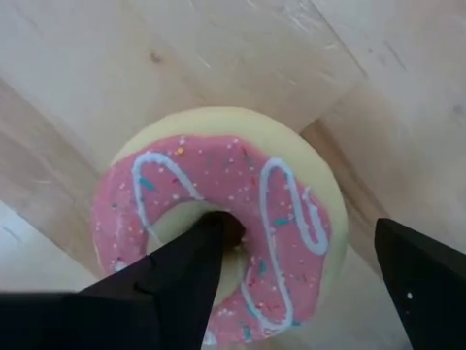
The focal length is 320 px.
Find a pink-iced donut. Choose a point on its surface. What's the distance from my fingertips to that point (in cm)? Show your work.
Where the fingertips would meet: at (301, 231), depth ≈ 10.9 cm
Pink-iced donut: at (200, 164), depth ≈ 8.4 cm
Ahead = object depth - fingertip depth = 8.4 - 10.9 = -2.5 cm
Right of the fingertips ≈ -2.9 cm
Down from the fingertips ≈ -2.2 cm
Total distance = √(ahead² + right² + down²) = √((-2.5)² + (-2.9)² + (-2.2)²) = 4.4 cm
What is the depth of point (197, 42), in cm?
10.3
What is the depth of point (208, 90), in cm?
10.8
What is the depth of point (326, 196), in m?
0.093
